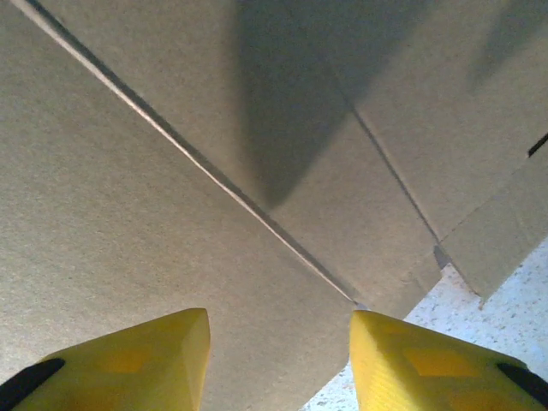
Give me the direct distance from the spot at pixel x=185, y=51 to the spot at pixel x=270, y=278.
1) 14.1 centimetres
2) 24.8 centimetres
3) 8.0 centimetres
3)
What's the depth of the spot at pixel x=140, y=139 in this frame?
1) 13.1 centimetres
2) 8.7 centimetres
2)
Along the viewing direction, how far away is the spot at pixel x=501, y=28?
1) 11.6 centimetres
2) 103.9 centimetres
3) 50.0 centimetres
4) 24.1 centimetres
1)
